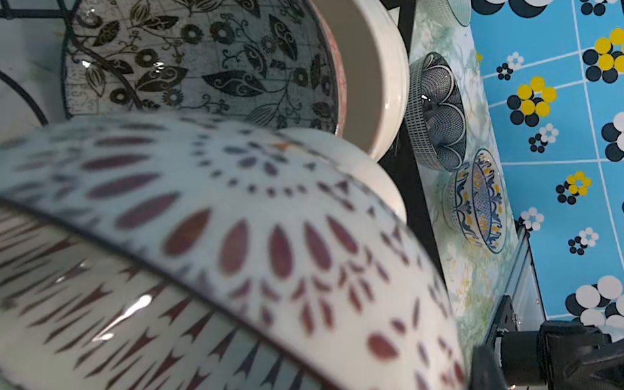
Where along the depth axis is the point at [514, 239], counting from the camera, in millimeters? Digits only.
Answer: 781
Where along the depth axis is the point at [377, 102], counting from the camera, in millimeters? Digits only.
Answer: 208
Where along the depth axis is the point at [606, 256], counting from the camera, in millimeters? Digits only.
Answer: 733
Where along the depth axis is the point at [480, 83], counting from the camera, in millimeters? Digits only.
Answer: 714
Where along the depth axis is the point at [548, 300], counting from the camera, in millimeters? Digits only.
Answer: 826
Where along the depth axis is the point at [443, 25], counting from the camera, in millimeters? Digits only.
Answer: 608
